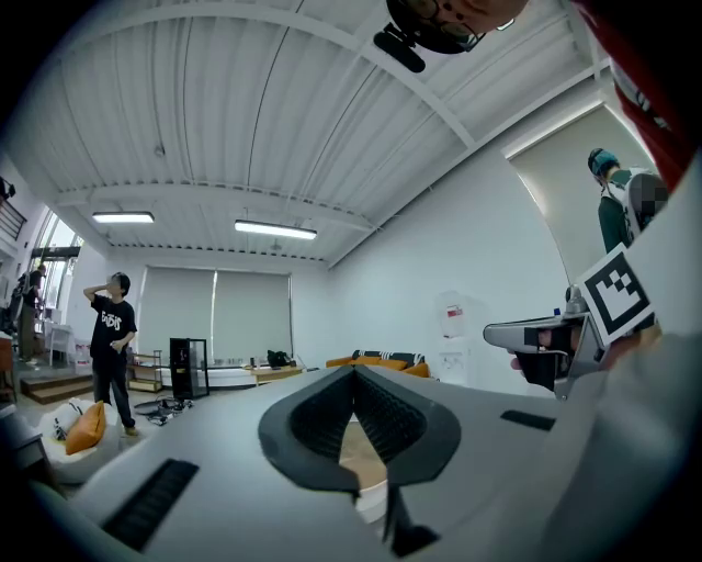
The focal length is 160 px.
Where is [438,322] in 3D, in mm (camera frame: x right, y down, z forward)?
(949, 415, 1635)

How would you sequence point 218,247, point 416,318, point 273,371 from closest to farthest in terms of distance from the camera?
point 416,318, point 273,371, point 218,247

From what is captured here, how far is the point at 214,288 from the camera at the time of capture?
3.08m

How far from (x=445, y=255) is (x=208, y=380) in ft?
14.76

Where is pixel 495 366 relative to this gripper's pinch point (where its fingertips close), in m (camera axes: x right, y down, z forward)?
(1.419, 0.758, 1.108)

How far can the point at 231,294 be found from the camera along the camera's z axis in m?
3.26

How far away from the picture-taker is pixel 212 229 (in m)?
2.43

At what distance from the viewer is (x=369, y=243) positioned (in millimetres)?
3075

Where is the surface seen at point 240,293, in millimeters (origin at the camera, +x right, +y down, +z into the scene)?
(-2459, 229, 3367)

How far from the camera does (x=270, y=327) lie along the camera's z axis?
3510mm

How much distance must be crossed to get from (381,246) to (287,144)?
202.1cm

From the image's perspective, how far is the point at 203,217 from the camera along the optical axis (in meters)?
2.09

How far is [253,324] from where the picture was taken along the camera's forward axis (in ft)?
11.02

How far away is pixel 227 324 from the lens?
10.081 ft

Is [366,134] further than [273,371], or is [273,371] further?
[273,371]

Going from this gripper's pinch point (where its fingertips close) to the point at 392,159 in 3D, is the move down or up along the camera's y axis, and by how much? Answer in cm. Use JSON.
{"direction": "up", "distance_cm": 153.3}

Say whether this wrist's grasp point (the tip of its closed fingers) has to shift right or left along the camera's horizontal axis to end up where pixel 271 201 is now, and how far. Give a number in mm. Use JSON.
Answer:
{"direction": "left", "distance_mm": 1064}

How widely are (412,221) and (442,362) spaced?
1.86 metres

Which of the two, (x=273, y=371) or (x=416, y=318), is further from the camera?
(x=273, y=371)

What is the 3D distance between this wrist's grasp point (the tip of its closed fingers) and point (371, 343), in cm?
296.8

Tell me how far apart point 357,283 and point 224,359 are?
10.714ft

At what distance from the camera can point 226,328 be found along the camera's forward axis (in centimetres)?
303.9

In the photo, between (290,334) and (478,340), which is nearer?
(478,340)

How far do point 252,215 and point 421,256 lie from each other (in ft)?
8.54

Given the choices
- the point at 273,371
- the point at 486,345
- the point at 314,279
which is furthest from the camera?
the point at 314,279

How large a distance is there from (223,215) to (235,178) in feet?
2.81

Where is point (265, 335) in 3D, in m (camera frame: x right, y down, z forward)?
(-1.879, 1.168, 3.423)
